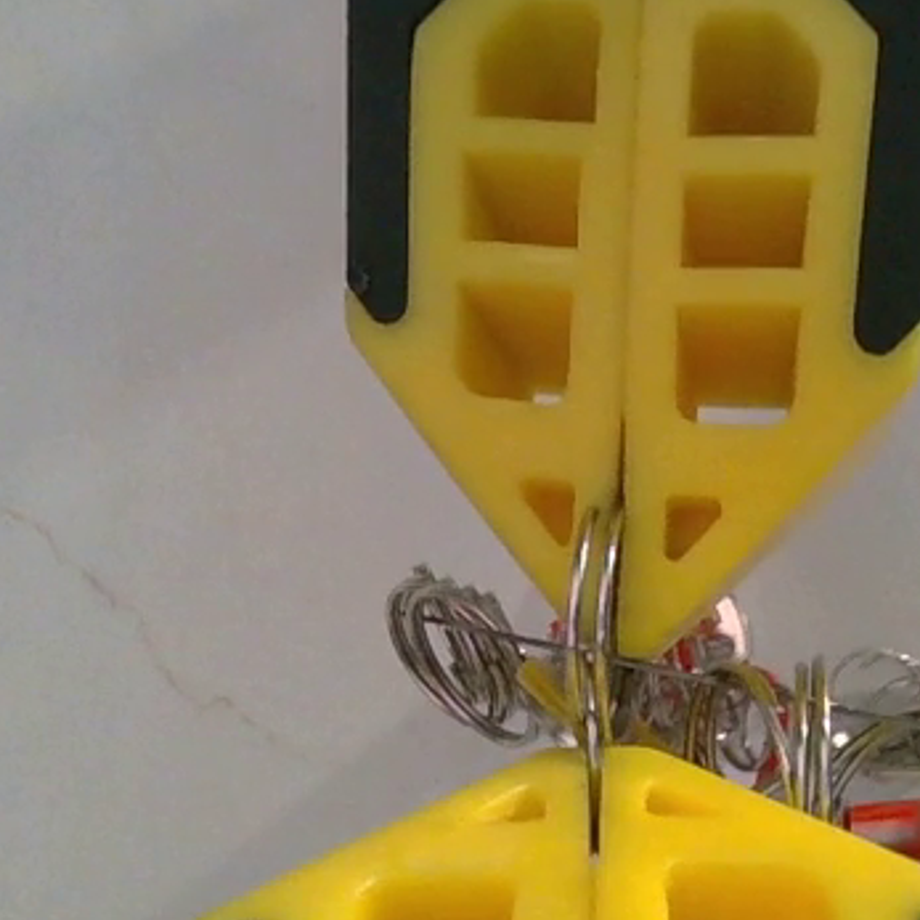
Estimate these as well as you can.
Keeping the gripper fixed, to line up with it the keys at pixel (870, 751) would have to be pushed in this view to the left.
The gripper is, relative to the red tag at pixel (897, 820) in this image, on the left.
